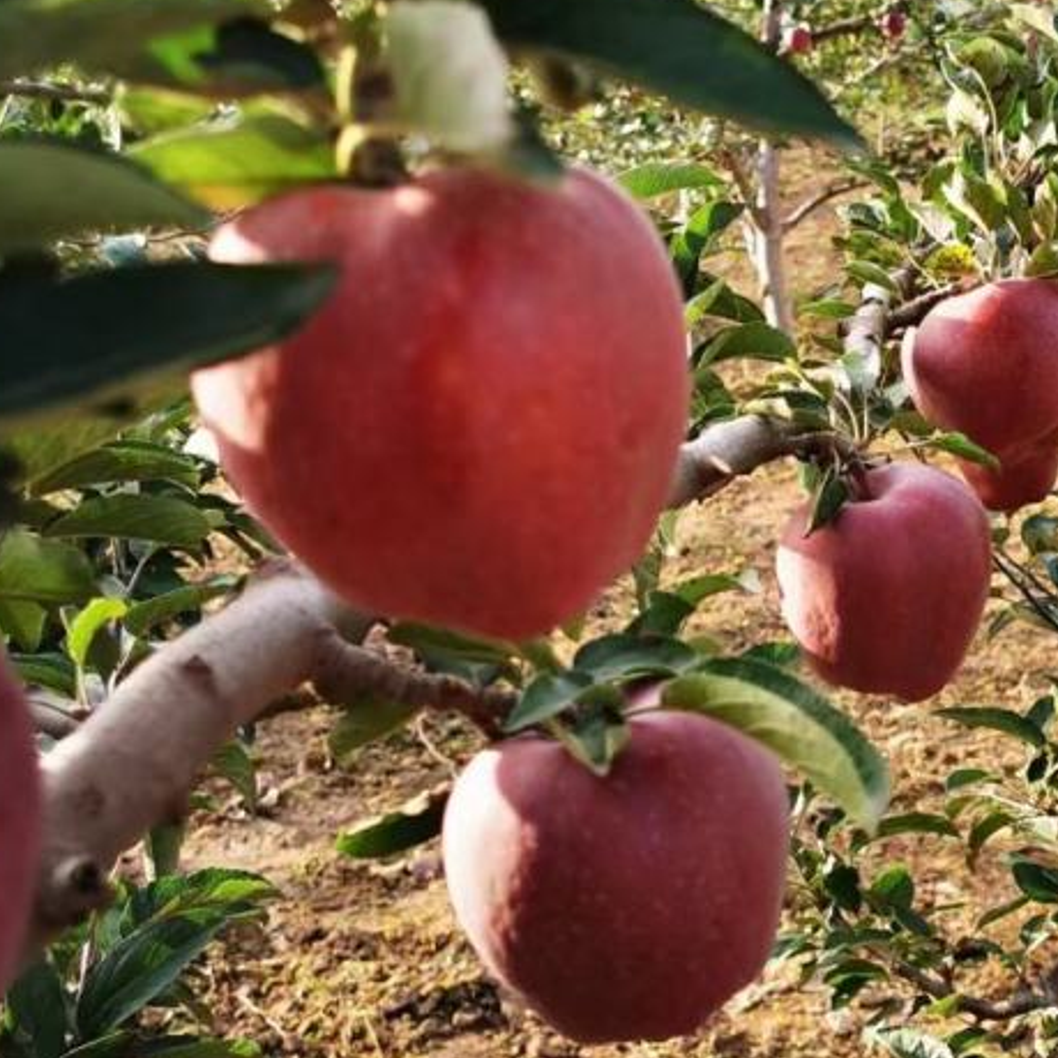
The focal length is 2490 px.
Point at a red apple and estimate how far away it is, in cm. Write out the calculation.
Location: (462, 395)
Endpoints: (257, 512), (669, 277)
Size in the image = √((669 − 257)² + (512 − 277)²) = 474 px
Real size ≈ 8.4 cm
Distance from the camera = focal length × real size ÷ size in the image = 2490 × 8.4 ÷ 474 = 44.1 cm
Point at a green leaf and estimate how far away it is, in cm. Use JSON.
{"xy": [664, 49], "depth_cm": 41.4}
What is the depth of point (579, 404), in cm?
44.4
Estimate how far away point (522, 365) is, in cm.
43.2
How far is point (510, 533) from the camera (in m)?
0.448
